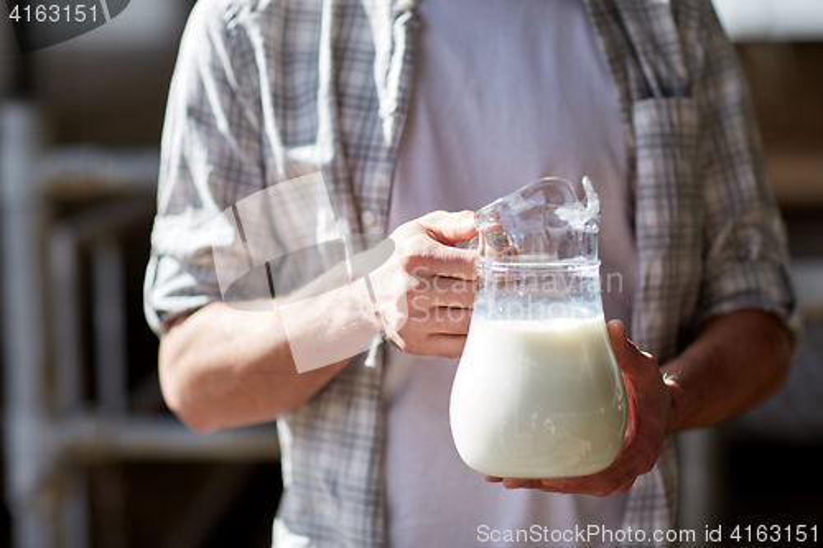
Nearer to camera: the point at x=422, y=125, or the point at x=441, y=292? the point at x=441, y=292
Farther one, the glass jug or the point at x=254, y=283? the point at x=254, y=283
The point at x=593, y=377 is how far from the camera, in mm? 871mm
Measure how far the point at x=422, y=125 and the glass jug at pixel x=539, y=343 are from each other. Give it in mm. 288mm
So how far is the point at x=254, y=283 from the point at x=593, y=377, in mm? 356mm
